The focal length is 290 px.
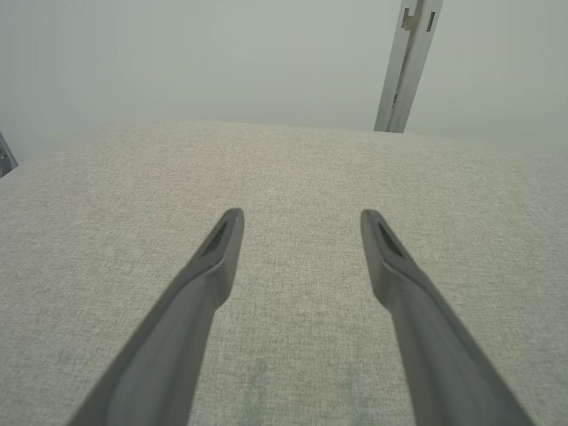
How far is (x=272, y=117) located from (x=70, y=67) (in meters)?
0.470

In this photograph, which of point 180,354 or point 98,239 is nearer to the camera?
point 180,354

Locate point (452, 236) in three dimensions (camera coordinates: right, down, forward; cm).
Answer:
(13.9, 1.9, 23.2)

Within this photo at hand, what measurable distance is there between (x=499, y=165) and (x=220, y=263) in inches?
14.61

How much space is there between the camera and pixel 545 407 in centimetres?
14.5

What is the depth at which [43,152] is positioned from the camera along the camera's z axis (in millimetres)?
360

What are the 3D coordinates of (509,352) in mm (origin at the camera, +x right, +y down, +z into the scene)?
(135, 83, 165)

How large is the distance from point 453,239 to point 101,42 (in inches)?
29.77

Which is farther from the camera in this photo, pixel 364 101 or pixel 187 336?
pixel 364 101

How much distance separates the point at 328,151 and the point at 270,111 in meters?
0.395

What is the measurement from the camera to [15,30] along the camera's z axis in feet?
1.921

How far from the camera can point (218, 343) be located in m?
0.170

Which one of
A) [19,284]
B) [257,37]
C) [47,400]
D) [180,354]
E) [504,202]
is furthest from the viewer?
[257,37]

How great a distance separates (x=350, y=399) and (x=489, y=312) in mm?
110

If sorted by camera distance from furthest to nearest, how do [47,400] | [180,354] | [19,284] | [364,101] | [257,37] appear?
[364,101], [257,37], [19,284], [47,400], [180,354]

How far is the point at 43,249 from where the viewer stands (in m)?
0.220

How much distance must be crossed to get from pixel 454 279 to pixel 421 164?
164 mm

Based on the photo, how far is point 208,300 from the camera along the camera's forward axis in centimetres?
7.7

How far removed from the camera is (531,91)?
0.616 m

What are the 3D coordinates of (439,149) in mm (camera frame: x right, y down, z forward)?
(201, -83, 357)

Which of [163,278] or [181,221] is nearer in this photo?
[163,278]

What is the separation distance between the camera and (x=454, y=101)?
647 mm

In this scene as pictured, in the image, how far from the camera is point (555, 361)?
0.527 feet
